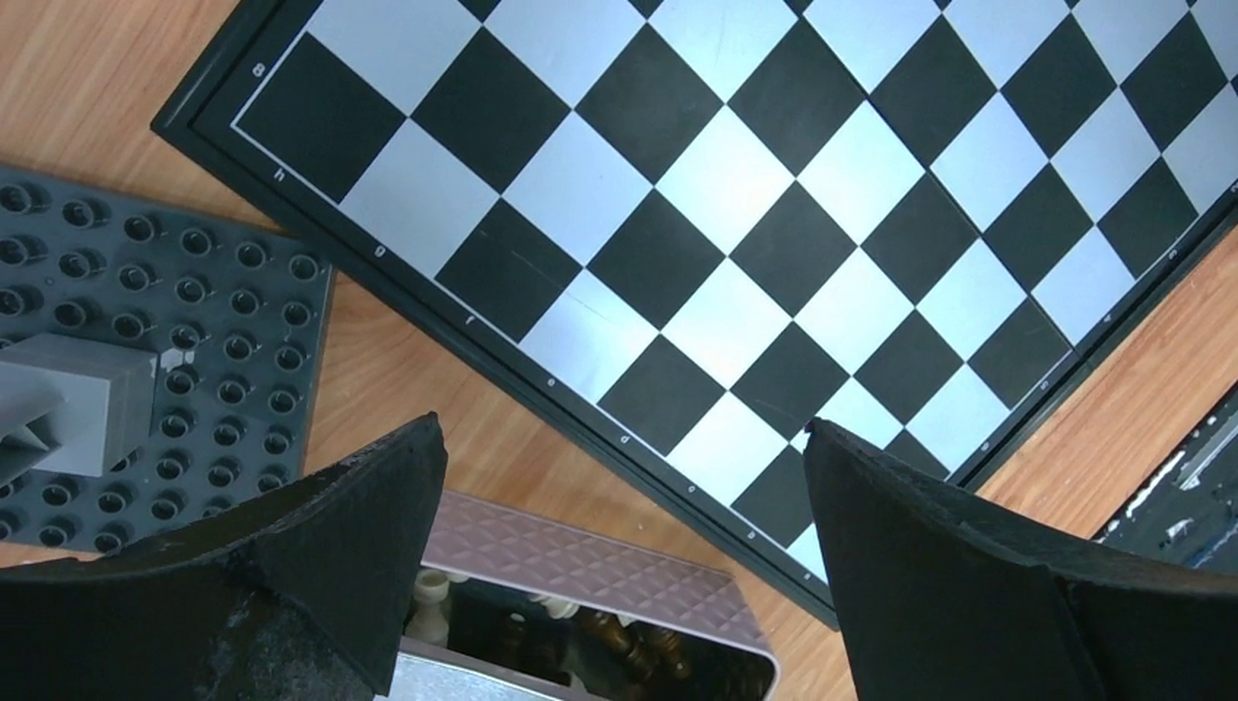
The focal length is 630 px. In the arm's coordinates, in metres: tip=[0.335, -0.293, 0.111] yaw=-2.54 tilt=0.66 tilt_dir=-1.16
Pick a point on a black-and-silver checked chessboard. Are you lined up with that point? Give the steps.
Black-and-silver checked chessboard: at (758, 215)
Going straight down, the gripper lands at: (591, 352)
Gap right in the picture ≈ 0.058 m
Gap up in the picture ≈ 0.049 m
Picture right, in the arm's axes = (cos(yaw), sin(yaw)) = (cos(-2.54), sin(-2.54)) = (-0.824, -0.566)
Picture up, in the arm's axes = (-sin(yaw), cos(yaw)) = (0.566, -0.824)
Move = gap right × picture right + gap up × picture up = 0.058 × (-0.824, -0.566) + 0.049 × (0.566, -0.824) = (-0.020, -0.073) m
Target = tip + move = (0.335, -0.293) + (-0.020, -0.073) = (0.315, -0.366) m
Distance to move = √((-0.020)² + (-0.073)²) = 0.076 m
Lined up (within 0.02 m)? 0.076 ≥ 0.02, so no
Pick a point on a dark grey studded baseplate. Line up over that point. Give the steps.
Dark grey studded baseplate: at (135, 273)
Going straight down, the gripper lands at: (591, 352)
Gap right in the picture ≈ -0.146 m
Gap up in the picture ≈ 0.028 m
Picture right, in the arm's axes = (cos(yaw), sin(yaw)) = (cos(-2.54), sin(-2.54)) = (-0.824, -0.566)
Picture up, in the arm's axes = (-sin(yaw), cos(yaw)) = (0.566, -0.824)
Move = gap right × picture right + gap up × picture up = -0.146 × (-0.824, -0.566) + 0.028 × (0.566, -0.824) = (0.136, 0.060) m
Target = tip + move = (0.335, -0.293) + (0.136, 0.060) = (0.471, -0.233) m
Distance to move = √(0.136² + 0.060²) = 0.149 m
Lined up to begin with (within 0.02 m)? 0.149 ≥ 0.02, so no
